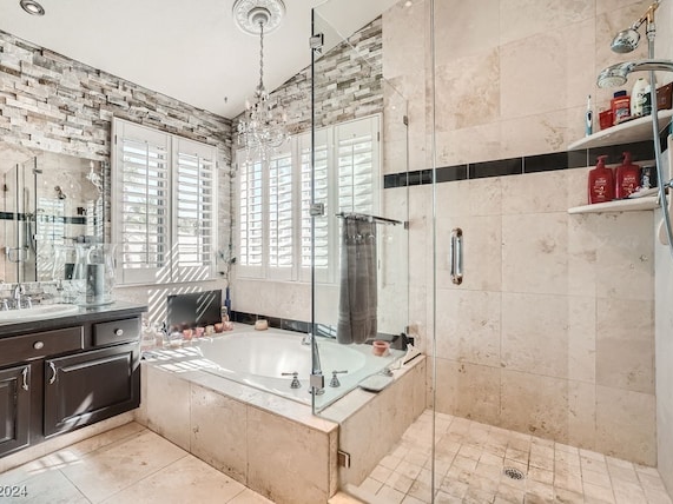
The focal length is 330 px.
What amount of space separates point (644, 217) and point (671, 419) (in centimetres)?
98

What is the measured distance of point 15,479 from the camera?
70.2 inches

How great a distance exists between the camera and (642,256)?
5.77ft

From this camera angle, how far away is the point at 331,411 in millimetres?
1660

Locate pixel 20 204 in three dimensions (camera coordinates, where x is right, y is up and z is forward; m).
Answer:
(-2.12, 0.32, 2.25)

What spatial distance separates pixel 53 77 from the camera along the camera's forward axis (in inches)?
93.5

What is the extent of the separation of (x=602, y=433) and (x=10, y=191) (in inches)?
154

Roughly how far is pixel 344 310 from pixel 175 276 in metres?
1.90

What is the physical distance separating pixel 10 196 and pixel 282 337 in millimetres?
2159

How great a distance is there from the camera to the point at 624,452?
1797 mm

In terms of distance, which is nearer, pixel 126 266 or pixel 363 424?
pixel 363 424

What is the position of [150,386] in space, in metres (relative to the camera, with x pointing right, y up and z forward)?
(-1.27, -0.92, 2.28)

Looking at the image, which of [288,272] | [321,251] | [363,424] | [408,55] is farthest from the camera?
[288,272]

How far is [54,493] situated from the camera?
1.69 meters

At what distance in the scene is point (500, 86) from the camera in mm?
2162

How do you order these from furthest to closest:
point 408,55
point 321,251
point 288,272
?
1. point 288,272
2. point 408,55
3. point 321,251

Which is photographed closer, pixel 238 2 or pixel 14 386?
pixel 14 386

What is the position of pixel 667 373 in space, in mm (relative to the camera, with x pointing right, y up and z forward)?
(1540, -567, 1549)

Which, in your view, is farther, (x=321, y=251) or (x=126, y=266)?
(x=126, y=266)

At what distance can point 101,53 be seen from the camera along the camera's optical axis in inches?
96.7

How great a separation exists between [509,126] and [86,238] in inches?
124

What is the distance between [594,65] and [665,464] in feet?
6.85

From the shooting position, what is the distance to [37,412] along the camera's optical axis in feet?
6.21
